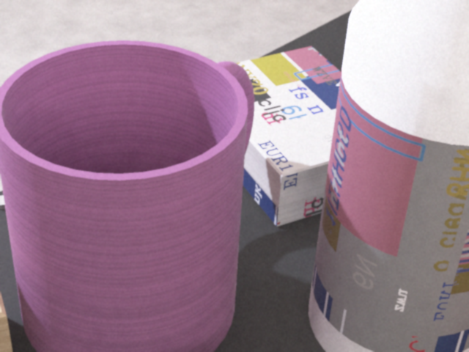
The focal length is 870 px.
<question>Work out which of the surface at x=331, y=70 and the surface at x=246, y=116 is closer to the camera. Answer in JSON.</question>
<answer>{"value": "surface at x=246, y=116"}</answer>
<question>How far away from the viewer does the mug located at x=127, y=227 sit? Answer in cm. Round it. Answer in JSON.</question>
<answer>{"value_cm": 26}</answer>
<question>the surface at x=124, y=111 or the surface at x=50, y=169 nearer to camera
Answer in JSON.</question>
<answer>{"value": "surface at x=50, y=169"}</answer>
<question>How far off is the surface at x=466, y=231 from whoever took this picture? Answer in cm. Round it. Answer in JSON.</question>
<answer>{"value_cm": 26}</answer>
